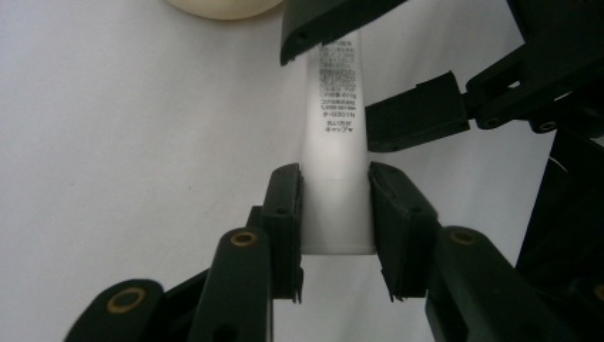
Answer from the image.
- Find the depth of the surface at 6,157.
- 15.9 centimetres
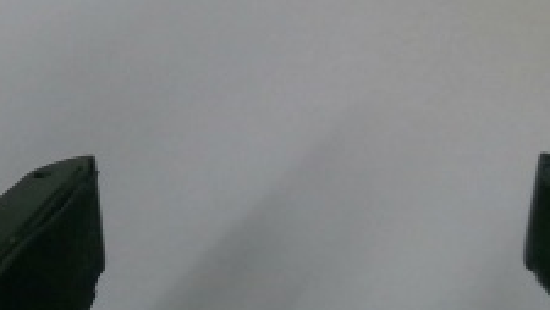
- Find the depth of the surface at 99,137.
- 16.7 centimetres
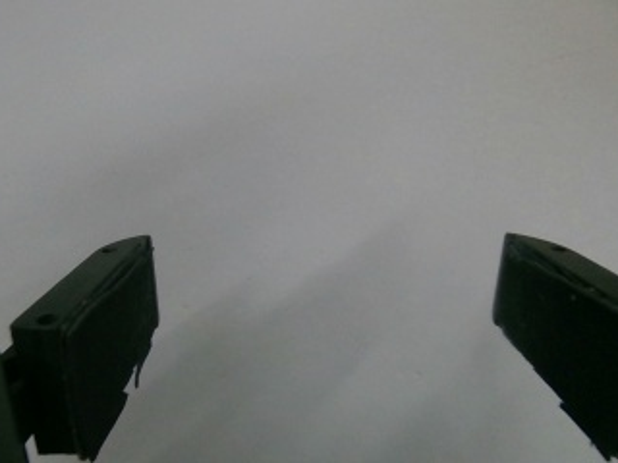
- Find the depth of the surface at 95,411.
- 6.8 centimetres
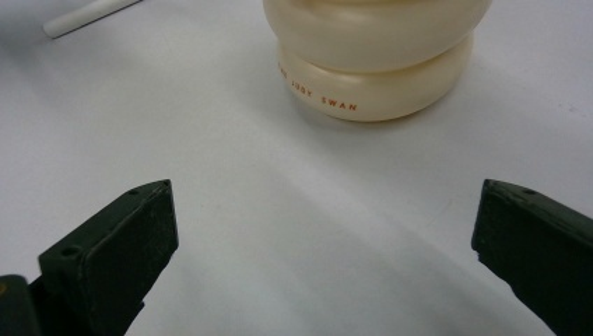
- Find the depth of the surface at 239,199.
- 15.0 centimetres
